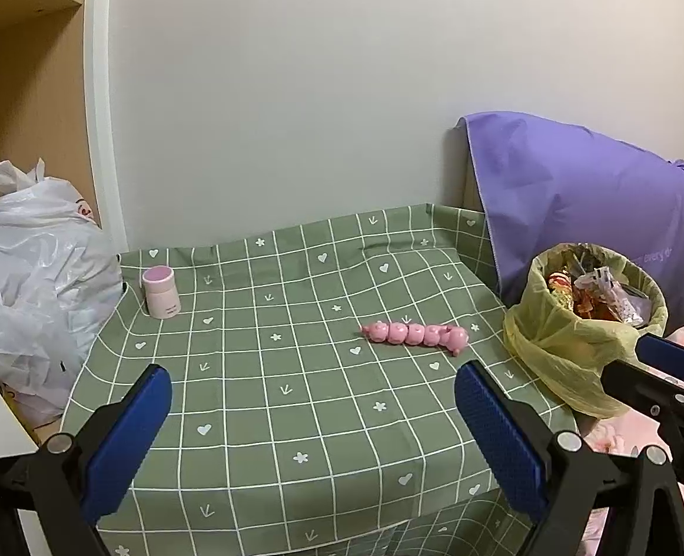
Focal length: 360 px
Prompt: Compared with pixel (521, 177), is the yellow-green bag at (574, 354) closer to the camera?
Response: yep

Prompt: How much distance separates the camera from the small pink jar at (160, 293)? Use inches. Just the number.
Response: 18.7

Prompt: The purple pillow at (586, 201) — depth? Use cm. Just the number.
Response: 57.7

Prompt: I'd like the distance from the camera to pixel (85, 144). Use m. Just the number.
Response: 0.390

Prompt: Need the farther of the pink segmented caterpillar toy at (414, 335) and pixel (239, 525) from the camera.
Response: pink segmented caterpillar toy at (414, 335)

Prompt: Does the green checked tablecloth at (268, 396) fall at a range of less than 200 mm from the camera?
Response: nope

